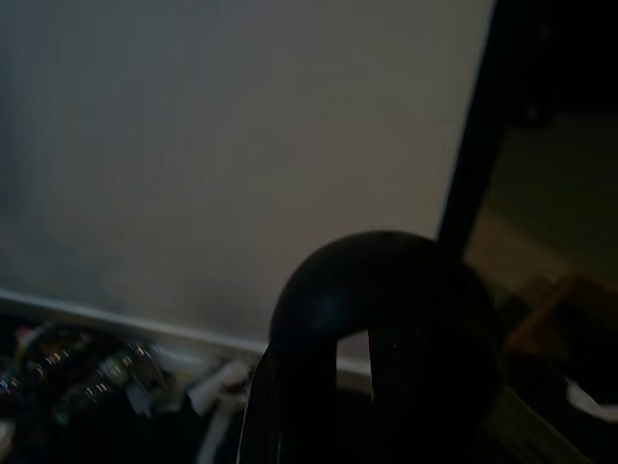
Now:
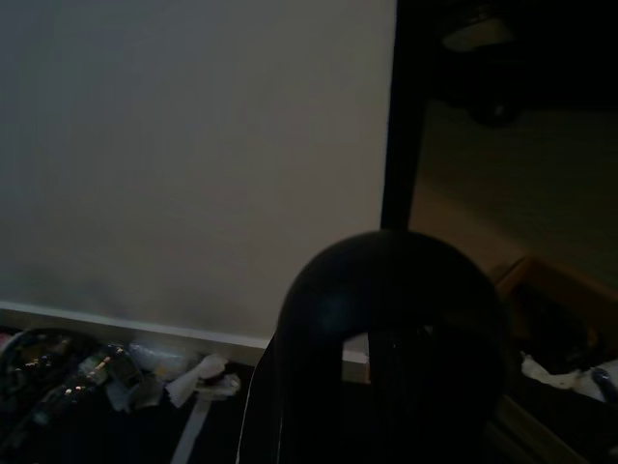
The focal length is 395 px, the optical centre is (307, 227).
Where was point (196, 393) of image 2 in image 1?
[218, 401]
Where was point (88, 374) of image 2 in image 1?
[108, 374]
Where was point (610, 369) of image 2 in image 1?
out of view
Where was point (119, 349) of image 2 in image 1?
[140, 350]
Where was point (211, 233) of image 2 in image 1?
[245, 242]
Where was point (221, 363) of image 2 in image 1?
[244, 371]
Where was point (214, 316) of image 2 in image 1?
[240, 323]
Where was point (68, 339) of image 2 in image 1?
[88, 337]
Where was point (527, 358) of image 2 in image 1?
[573, 384]
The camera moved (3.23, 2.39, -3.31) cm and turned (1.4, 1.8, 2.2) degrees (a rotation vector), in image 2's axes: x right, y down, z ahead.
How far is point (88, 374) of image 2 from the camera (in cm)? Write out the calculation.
Match in image 1: (108, 374)
Lens distortion: small
Corrected for the turn = (108, 374) rotated by (-1.4, -1.8, -2.2) degrees = (96, 396)
Shift in y = 396 − 374 = 22 px
Pixels from centre = 396 − 227 = 169 px
Depth = (focal length × move down − pixels from centre × move ahead) ÷ shift = (395 × 2.39 − 169 × (-3.31)) ÷ 22 = (944.05 − (-559.39)) ÷ 22 = 1503.44 ÷ 22 = 68.3 cm
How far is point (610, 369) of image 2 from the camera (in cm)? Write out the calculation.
Match in image 1: out of view, so can't triangulate
Depth ≈ 56.1 cm
